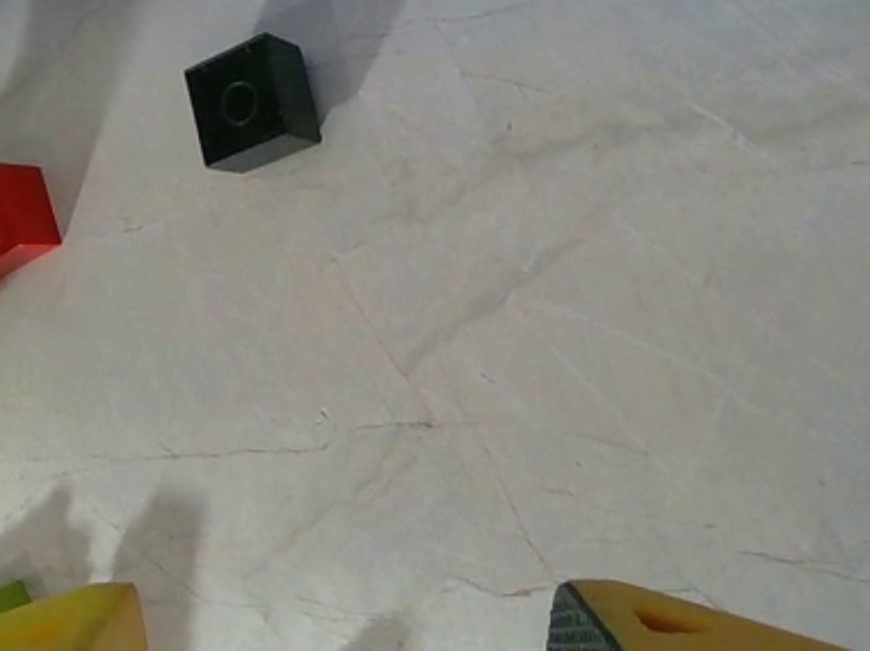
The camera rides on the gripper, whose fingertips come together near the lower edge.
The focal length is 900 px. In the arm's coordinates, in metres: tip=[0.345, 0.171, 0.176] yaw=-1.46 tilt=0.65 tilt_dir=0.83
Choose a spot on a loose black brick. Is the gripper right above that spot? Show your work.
Loose black brick: at (252, 101)
Spot straight below the gripper: (624, 430)
Error right in the image ≈ -0.099 m
Error up in the image ≈ 0.095 m
Image right, in the arm's axes = (cos(yaw), sin(yaw)) = (cos(-1.46), sin(-1.46)) = (0.111, -0.994)
Image up, in the arm's axes = (-sin(yaw), cos(yaw)) = (0.994, 0.111)
Move = error right · image right + error up · image up = -0.099 · (0.111, -0.994) + 0.095 · (0.994, 0.111) = (0.083, 0.109) m
New position = tip + move = (0.345, 0.171) + (0.083, 0.109) = (0.428, 0.280) m
Length of the move = √(0.083² + 0.109²) = 0.137 m
Lined up (within 0.02 m)? 0.137 ≥ 0.02, so no
